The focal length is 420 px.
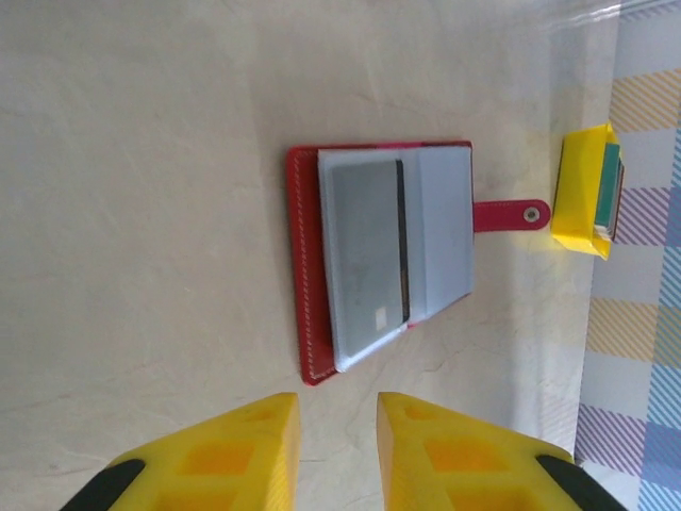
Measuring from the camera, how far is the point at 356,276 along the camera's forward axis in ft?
0.616

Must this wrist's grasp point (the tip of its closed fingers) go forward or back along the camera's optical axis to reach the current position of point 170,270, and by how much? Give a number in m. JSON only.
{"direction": "forward", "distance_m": 0.043}

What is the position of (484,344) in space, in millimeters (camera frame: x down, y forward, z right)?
(69, 331, 119)

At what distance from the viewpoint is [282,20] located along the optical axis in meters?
0.160

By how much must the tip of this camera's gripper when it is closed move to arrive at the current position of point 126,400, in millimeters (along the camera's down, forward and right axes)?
(9, 36, -65)

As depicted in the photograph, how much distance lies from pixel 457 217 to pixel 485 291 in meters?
0.094

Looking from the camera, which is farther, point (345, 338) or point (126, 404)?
point (345, 338)

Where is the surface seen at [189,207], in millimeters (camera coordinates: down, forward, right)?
(-17, 139, -48)

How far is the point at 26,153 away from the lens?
105mm

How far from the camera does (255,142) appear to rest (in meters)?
0.156

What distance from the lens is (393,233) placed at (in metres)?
0.206

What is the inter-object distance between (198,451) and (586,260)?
622mm

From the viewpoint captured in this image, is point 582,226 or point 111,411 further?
point 582,226

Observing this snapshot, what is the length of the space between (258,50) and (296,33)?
0.022m

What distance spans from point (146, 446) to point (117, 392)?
0.070m

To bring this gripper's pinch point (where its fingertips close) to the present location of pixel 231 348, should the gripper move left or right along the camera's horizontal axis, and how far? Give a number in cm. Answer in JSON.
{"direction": "left", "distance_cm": 3.9}

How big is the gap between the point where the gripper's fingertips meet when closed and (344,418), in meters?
0.124

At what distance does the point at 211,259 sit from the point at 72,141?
55mm

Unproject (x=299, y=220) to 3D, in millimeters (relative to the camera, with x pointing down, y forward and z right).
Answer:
(-14, 168, -14)

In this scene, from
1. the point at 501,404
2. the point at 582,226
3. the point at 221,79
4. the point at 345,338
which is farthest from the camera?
the point at 582,226

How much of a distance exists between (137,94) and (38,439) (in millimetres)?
101

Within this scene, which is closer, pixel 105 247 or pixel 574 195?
pixel 105 247

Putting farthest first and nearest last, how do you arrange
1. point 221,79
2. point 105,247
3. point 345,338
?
point 345,338
point 221,79
point 105,247

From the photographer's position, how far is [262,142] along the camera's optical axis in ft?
0.519

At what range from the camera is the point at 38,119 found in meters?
0.106

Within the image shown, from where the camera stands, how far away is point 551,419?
50.3 cm

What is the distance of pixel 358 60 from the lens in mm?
193
